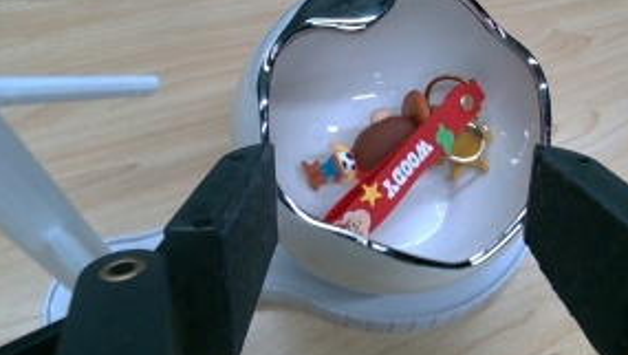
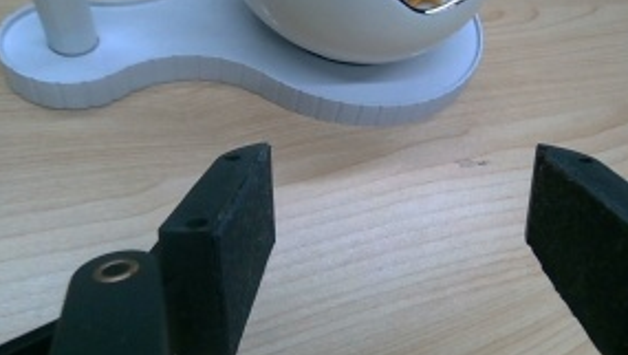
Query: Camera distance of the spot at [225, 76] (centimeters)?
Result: 29.8
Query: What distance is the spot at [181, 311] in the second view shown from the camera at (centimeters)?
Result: 7.8
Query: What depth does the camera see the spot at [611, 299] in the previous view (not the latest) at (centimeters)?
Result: 7.3
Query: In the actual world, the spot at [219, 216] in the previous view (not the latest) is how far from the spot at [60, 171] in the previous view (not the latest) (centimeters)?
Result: 30.0
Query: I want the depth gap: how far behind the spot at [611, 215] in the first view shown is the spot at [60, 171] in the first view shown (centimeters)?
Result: 26.2
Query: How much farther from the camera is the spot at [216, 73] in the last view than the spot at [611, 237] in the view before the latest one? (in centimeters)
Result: 22.5
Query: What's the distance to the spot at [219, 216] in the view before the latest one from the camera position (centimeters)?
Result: 7.6
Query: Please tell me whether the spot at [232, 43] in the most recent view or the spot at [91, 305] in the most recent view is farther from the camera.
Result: spot at [232, 43] in the most recent view
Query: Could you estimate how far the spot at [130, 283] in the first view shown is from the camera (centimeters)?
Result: 6.7
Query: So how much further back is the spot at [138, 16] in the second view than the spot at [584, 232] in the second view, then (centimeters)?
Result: 22.0
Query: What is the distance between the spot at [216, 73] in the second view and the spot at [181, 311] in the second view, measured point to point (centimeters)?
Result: 23.9
